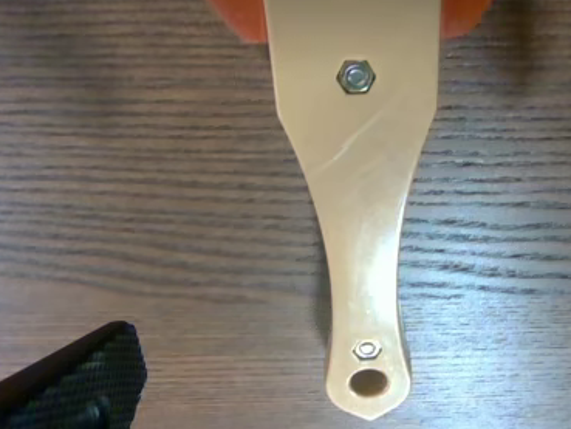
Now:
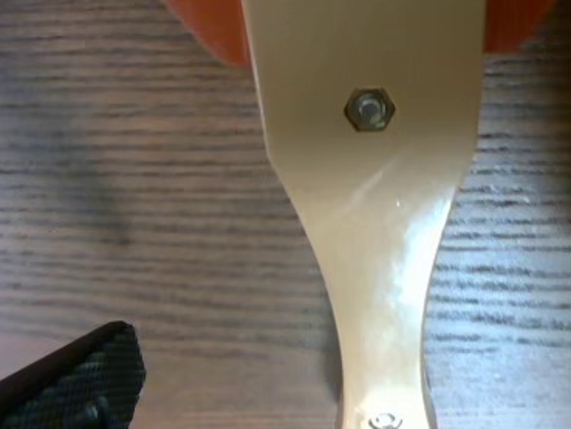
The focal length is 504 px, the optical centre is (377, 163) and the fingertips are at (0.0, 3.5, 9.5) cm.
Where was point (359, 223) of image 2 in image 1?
[347, 172]
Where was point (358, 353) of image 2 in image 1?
[345, 286]
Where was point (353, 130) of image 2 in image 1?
[343, 93]
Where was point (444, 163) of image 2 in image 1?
[414, 121]
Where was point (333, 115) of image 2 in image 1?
[328, 80]
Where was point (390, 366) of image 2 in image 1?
[371, 297]
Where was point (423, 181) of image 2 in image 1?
[397, 136]
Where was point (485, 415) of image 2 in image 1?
[452, 359]
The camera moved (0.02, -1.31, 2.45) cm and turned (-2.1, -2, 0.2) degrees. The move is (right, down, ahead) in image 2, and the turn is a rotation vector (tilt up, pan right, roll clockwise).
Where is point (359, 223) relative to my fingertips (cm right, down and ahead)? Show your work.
Match in image 1: (347, 172)
Lens distortion: small
Without the rotation = (347, 172) rotated by (2.1, 2, -0.2) degrees = (365, 154)
Parallax in y = 154 - 223 = -69 px
Pixels from centre = 154 - 163 = -9 px
Depth = (focal length * move down - pixels from centre * move ahead) / parallax = (504 * (-1.31) - (-9) * 2.45) / (-69) = (-660.24 - (-22.05)) / (-69) = -638.19 / (-69) = 9.2 cm
Right of the camera = (x - centre x) * depth / focal length = (359 - 377) * 9.2 / 504 = -0.3 cm
Down from the camera = (y - centre y) * depth / focal length = (223 - 163) * 9.2 / 504 = 1.1 cm
Offset = (right, down, depth) - fingertips = (-0.3, 1.1, 9.2) - (0.0, 3.5, 9.5) = (-0.3, -2.4, -0.3) cm
Would closing now pinch that exact spot? no
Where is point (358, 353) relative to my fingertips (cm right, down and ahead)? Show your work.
Match in image 1: (345, 286)
Lens distortion: small
Without the rotation = (345, 286) rotated by (2.1, 2, -0.2) degrees = (363, 266)
Parallax in y = 266 - 353 = -87 px
Pixels from centre = 266 - 163 = 103 px
Depth = (focal length * move down - pixels from centre * move ahead) / parallax = (504 * (-1.31) - 103 * 2.45) / (-87) = (-660.24 - 252.35) / (-87) = -912.59 / (-87) = 10.5 cm
Right of the camera = (x - centre x) * depth / focal length = (358 - 377) * 10.5 / 504 = -0.4 cm
Down from the camera = (y - centre y) * depth / focal length = (353 - 163) * 10.5 / 504 = 4.0 cm
Offset = (right, down, depth) - fingertips = (-0.4, 4.0, 10.5) - (0.0, 3.5, 9.5) = (-0.4, 0.5, 1.0) cm
Would closing now pinch that exact spot? maybe
